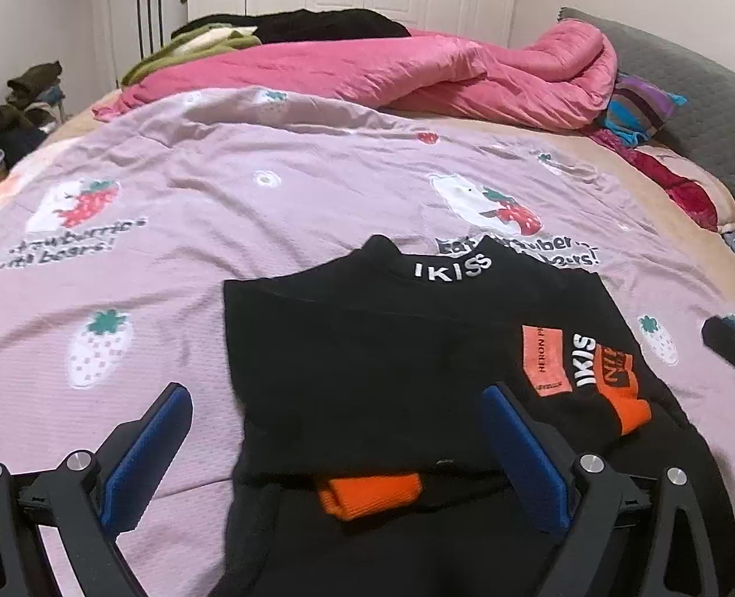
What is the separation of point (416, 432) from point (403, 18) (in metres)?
2.704

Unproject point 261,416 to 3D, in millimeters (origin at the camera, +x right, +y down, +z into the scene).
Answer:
(-61, 70, 195)

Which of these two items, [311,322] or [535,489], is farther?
[311,322]

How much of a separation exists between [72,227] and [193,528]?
0.370 m

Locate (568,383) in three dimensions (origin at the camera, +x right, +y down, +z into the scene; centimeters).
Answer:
(16.2, 6.8, 24.7)

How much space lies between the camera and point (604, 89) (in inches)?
38.98

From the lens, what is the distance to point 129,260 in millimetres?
289

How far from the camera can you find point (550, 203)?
1.647 feet

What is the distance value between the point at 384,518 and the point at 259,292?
190mm

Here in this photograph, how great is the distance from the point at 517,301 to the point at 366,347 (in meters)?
0.159

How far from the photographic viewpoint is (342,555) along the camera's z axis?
0.506 ft

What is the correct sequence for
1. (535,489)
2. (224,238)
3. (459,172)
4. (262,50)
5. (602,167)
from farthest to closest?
(602,167) > (262,50) > (459,172) > (224,238) > (535,489)

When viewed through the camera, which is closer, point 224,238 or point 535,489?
point 535,489

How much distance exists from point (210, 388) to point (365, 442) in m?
0.114

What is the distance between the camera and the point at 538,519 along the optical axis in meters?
0.068

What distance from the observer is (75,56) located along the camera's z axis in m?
1.509

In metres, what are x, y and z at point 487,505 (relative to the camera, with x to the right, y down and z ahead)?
(0.078, 0.129, 0.188)

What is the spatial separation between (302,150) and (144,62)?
2.637 feet

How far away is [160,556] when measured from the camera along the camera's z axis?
0.134 meters

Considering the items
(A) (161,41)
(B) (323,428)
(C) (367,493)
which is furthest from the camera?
(A) (161,41)

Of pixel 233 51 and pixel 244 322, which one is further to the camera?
pixel 233 51

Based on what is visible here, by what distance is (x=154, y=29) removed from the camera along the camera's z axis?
1862 millimetres

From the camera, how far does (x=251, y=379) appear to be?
218 millimetres
